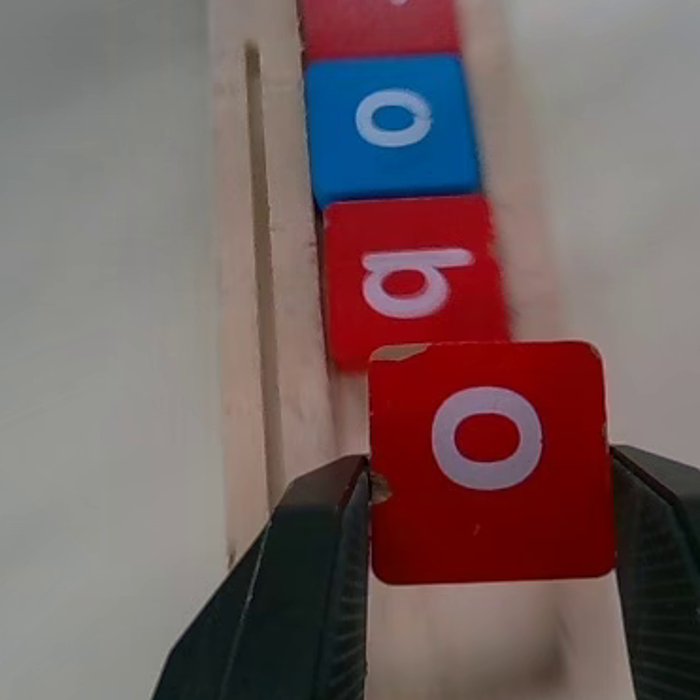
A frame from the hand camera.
- Is the width of the red block near column 489, row 451 smaller than 0.015 m?
A: Yes
B: No
- B
- Thinking about the red tile, would the red block near column 489, row 451 need to go farther away from the camera or closer to the camera to end up in the same spot?
A: farther
B: closer
- A
- Determine whether the red block near column 489, row 451 must move left or right to become horizontally centred in the image.
A: left
B: right
- A
